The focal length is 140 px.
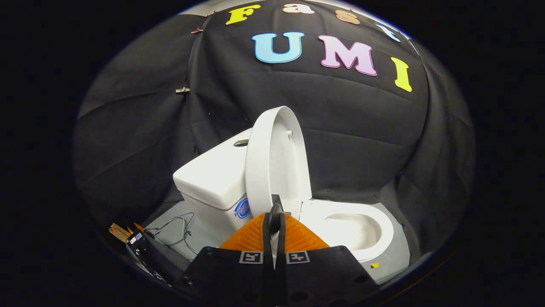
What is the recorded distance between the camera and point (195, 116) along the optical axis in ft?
2.732

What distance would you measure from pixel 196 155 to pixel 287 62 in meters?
1.023

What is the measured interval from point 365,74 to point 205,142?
3.955ft

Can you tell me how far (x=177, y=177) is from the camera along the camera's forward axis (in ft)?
0.571

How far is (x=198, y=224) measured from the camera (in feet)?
2.306

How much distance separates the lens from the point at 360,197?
952 mm

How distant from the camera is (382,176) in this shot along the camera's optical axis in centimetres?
86.1

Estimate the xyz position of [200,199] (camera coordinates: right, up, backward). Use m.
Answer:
(-0.110, -0.067, -0.174)

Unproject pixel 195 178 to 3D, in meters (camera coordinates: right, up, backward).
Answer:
(-0.117, -0.031, -0.178)

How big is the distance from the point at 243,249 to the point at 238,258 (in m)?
0.018

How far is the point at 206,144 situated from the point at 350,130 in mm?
986

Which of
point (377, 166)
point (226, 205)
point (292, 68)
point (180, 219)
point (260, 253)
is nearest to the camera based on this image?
point (260, 253)

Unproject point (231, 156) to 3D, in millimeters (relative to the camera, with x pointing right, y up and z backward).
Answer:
(-79, 5, -239)

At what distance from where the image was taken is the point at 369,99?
2.000 feet

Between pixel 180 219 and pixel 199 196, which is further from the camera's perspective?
pixel 180 219

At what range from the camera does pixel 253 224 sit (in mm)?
116

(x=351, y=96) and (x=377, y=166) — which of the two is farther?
(x=377, y=166)

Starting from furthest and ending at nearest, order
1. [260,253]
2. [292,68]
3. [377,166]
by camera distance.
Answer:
[377,166]
[292,68]
[260,253]

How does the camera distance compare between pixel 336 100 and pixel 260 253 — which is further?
pixel 336 100

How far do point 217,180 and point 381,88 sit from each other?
3.187 ft

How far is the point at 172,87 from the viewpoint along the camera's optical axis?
0.617 meters

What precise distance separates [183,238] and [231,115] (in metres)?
0.967

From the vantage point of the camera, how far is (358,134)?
73.4cm
